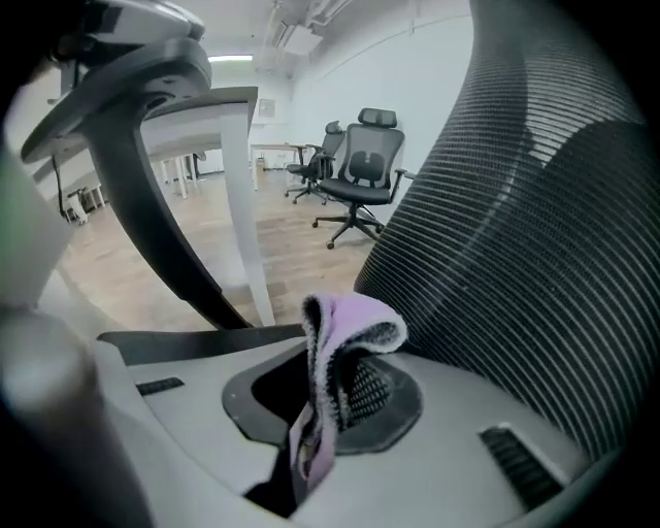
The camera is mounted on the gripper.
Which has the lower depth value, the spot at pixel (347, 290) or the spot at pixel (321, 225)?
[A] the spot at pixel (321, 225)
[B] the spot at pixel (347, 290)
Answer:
[B] the spot at pixel (347, 290)
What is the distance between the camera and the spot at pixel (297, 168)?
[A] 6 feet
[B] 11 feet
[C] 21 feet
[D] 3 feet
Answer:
[A] 6 feet
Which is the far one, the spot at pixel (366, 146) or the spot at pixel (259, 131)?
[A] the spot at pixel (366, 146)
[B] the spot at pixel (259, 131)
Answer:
[B] the spot at pixel (259, 131)
